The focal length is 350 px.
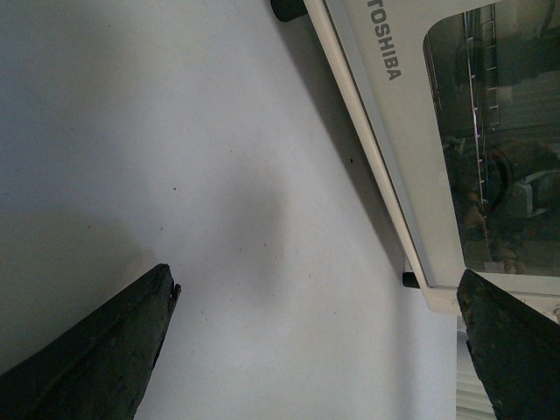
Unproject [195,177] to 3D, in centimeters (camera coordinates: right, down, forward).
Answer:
(-3.0, -1.4, 12.6)

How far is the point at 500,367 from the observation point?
0.08 metres

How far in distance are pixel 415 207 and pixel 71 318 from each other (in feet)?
0.72

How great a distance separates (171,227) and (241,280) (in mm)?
44

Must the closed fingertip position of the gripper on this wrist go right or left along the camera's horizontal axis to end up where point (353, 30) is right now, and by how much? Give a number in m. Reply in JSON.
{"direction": "right", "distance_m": 0.025}

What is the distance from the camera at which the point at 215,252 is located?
0.436 feet

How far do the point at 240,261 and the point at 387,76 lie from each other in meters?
0.12

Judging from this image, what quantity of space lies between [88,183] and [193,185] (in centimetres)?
3.8

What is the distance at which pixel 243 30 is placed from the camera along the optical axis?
16.0 cm

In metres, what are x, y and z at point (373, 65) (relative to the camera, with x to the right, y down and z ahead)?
(0.046, -0.073, 0.169)

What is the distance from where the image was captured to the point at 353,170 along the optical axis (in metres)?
0.28

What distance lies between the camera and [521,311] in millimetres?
79

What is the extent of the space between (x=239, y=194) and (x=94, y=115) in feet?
0.21

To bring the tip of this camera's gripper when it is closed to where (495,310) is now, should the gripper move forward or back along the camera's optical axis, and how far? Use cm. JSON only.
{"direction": "back", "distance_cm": 1.9}

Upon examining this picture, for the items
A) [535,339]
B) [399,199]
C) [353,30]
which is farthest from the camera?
[399,199]

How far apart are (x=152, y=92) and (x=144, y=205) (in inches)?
1.46

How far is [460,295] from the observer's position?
0.10 meters

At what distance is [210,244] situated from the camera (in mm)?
131

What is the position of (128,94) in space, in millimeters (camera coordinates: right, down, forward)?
(-46, -36, 104)

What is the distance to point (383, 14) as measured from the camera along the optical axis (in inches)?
5.92

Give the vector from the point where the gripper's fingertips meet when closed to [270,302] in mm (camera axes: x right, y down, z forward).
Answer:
(-13, 20, 64)

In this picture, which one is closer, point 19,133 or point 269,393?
point 19,133

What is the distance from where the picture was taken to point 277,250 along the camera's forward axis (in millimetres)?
173

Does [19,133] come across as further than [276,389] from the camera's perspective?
No

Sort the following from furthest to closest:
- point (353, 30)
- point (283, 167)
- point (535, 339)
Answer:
1. point (283, 167)
2. point (353, 30)
3. point (535, 339)

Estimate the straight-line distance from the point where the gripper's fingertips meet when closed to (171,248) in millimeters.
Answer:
47

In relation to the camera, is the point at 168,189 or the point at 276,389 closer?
the point at 168,189
